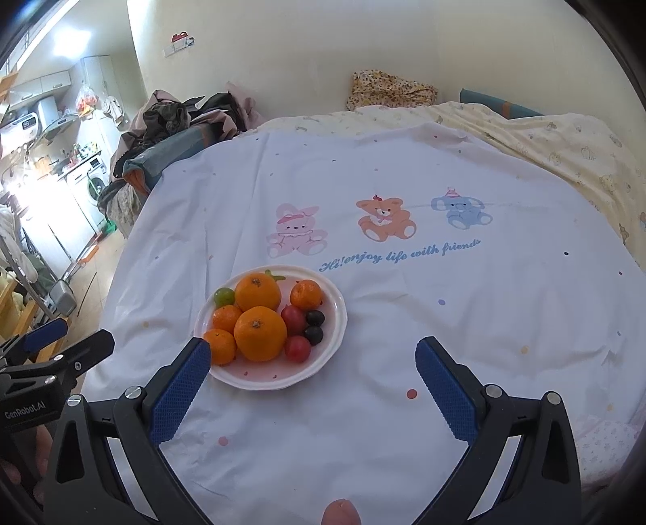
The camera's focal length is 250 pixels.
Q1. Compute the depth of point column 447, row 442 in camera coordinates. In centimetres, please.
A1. About 16.5 cm

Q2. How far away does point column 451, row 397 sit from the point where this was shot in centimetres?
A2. About 7.1 cm

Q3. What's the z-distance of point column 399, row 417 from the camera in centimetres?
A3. About 20.1 cm

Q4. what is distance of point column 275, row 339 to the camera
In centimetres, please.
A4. About 26.6 cm

